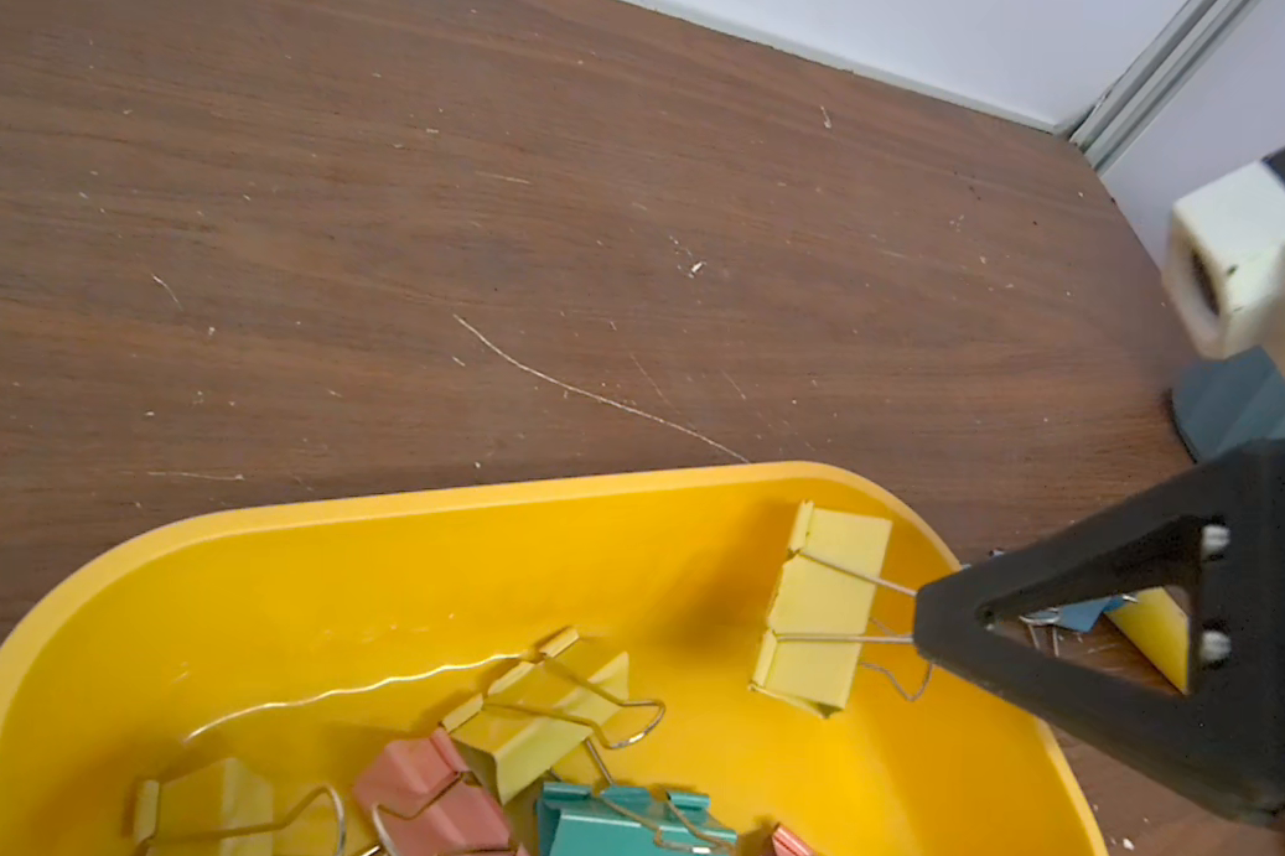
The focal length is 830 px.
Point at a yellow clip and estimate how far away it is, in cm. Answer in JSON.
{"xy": [830, 575], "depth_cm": 22.8}
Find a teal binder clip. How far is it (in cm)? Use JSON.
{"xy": [625, 839], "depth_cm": 22.3}
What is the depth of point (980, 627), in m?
0.19
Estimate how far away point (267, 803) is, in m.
0.20
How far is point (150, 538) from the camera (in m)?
0.16
